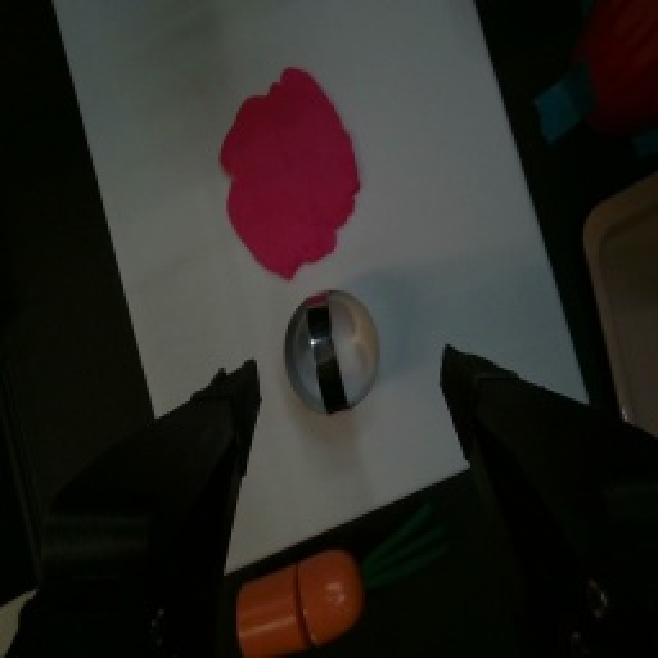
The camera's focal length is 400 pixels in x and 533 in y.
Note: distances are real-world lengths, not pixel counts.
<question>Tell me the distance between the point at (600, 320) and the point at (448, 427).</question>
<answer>Close to 10.5 cm.</answer>
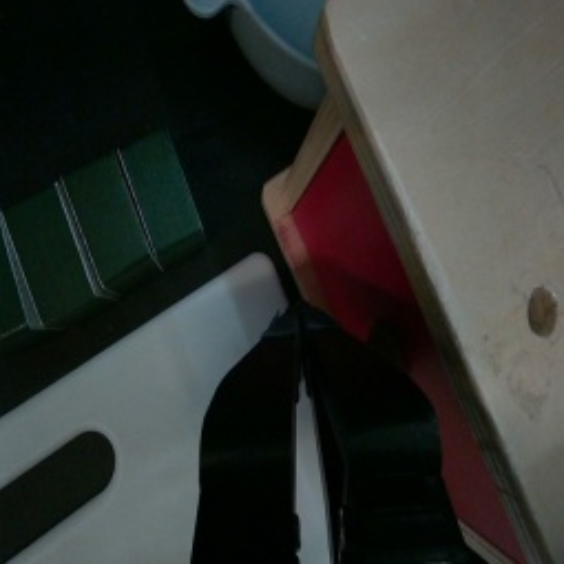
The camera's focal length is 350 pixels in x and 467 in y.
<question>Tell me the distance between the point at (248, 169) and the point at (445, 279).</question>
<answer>Close to 12.1 cm.</answer>
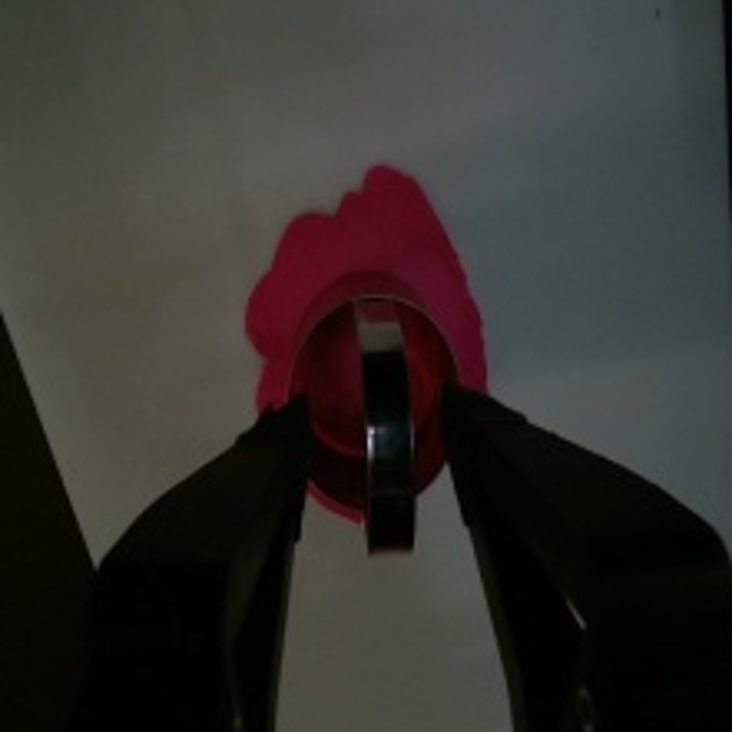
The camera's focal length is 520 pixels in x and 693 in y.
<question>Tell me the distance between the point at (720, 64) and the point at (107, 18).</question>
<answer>Close to 21.0 cm.</answer>
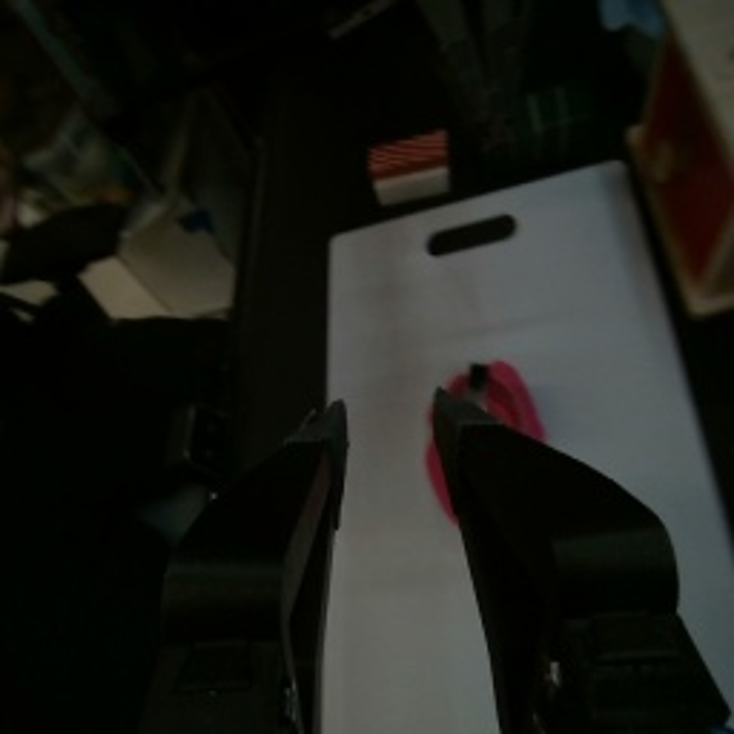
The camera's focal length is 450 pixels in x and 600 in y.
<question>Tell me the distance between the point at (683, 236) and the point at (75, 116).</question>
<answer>Close to 93.0 cm.</answer>
